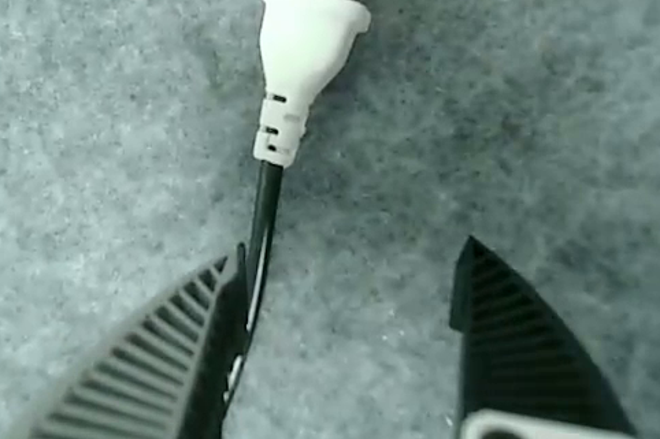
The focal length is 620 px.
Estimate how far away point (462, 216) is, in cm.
13.9
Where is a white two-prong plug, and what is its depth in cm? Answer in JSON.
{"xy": [311, 26], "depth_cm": 13.1}
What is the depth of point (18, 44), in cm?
16.1
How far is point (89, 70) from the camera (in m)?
0.16
